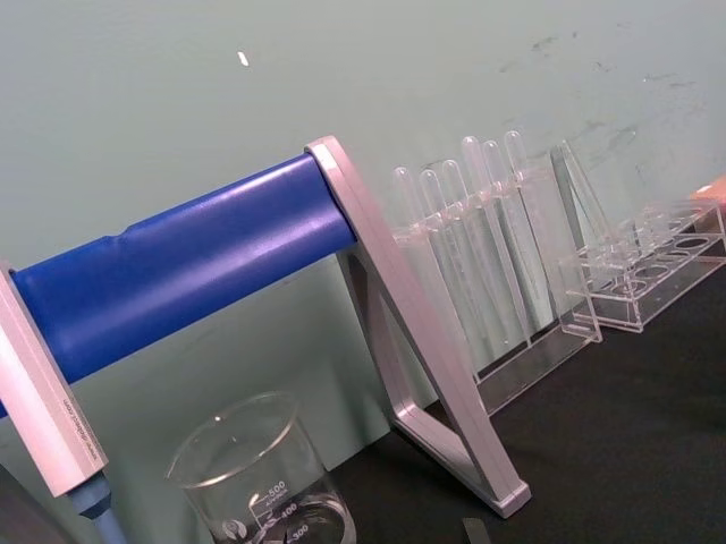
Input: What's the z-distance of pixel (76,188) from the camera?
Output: Roughly 395 mm.
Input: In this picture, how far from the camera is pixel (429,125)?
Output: The depth is 522 mm.
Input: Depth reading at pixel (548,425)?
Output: I'd say 406 mm.
